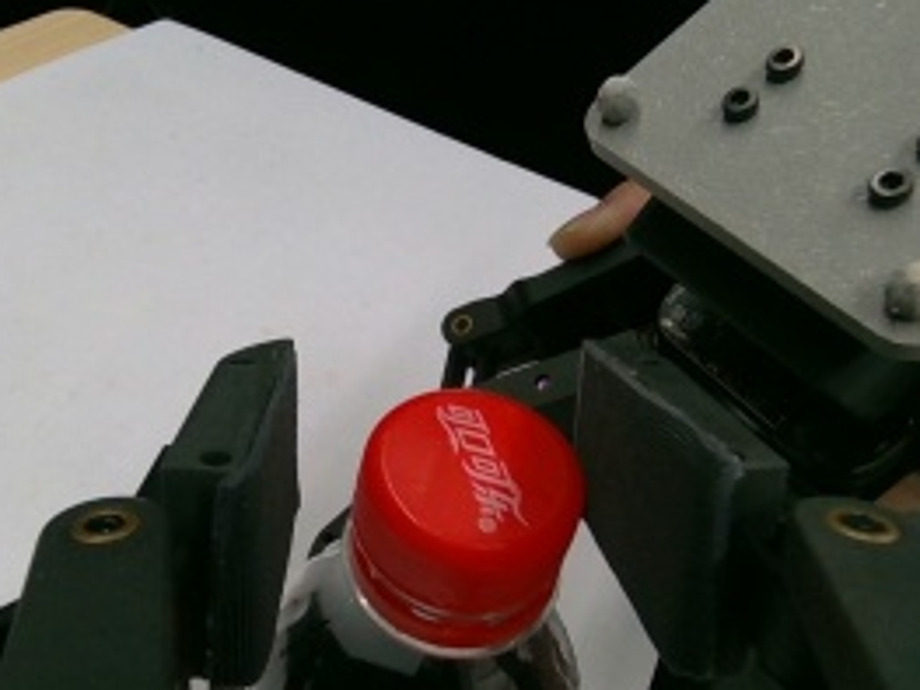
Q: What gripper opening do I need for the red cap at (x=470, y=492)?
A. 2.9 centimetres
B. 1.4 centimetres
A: A.
